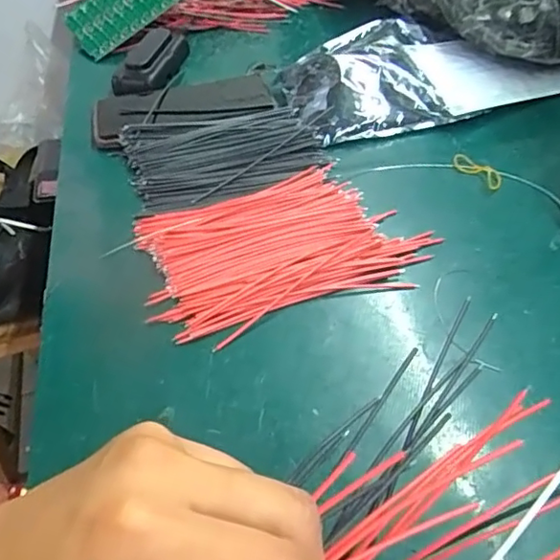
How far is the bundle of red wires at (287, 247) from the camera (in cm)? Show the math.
Opposite edges: (150, 322), (440, 239)
Physical span ≈ 21.1 cm
Span in the image = sqrt((440 - 150)^2 + (322 - 239)^2) = 302 px
Focal length ≈ 560 px
Depth = focal length * physical span / span in the image = 560 * 21.1 / 302 = 39.1 cm
